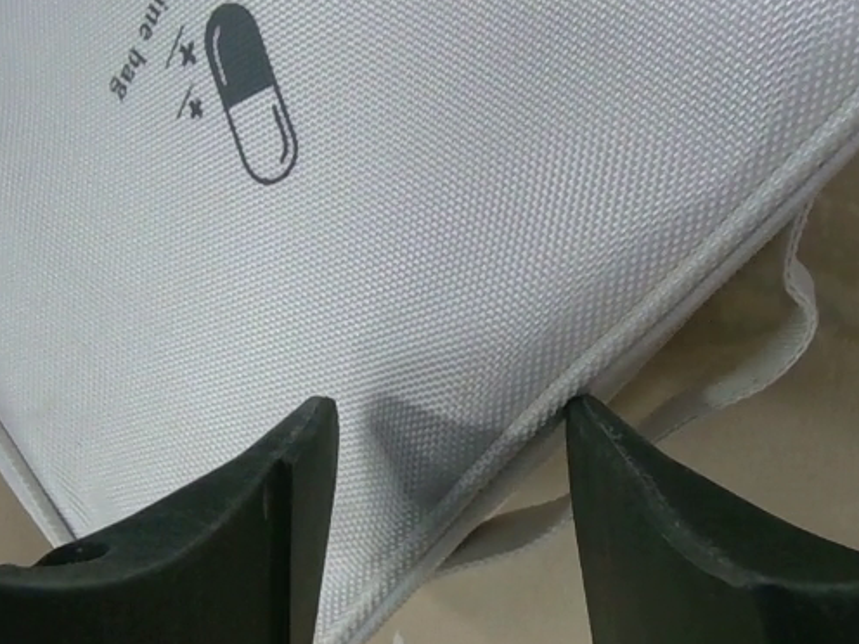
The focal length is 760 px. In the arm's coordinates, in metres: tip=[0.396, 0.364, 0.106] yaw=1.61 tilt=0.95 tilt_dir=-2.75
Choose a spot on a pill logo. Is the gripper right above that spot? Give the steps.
Pill logo: at (243, 77)
Going straight down, the gripper lands at: (451, 409)
Gap right in the image ≈ -0.050 m
Gap up in the image ≈ 0.072 m
Image right, in the arm's axes = (cos(yaw), sin(yaw)) = (cos(1.61), sin(1.61)) = (-0.039, 0.999)
Image up, in the arm's axes = (-sin(yaw), cos(yaw)) = (-0.999, -0.039)
Move = gap right * image right + gap up * image up = -0.050 * (-0.039, 0.999) + 0.072 * (-0.999, -0.039) = (-0.070, -0.053) m
Goal = tip + move = (0.396, 0.364) + (-0.070, -0.053) = (0.326, 0.311) m
Distance to move = sqrt((-0.070)^2 + (-0.053)^2) = 0.088 m
Lined up (within 0.02 m)? 0.088 >= 0.02, so no
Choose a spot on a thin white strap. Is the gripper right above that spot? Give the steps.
Thin white strap: at (717, 397)
Going straight down, the gripper lands at: (451, 409)
Gap right in the image ≈ 0.040 m
Gap up in the image ≈ -0.005 m
Image right, in the arm's axes = (cos(yaw), sin(yaw)) = (cos(1.61), sin(1.61)) = (-0.039, 0.999)
Image up, in the arm's axes = (-sin(yaw), cos(yaw)) = (-0.999, -0.039)
Move = gap right * image right + gap up * image up = 0.040 * (-0.039, 0.999) + (-0.005) * (-0.999, -0.039) = (0.003, 0.040) m
Goal = tip + move = (0.396, 0.364) + (0.003, 0.040) = (0.399, 0.404) m
Distance to move = sqrt(0.003^2 + 0.040^2) = 0.040 m
Lined up (within 0.02 m)? 0.040 >= 0.02, so no
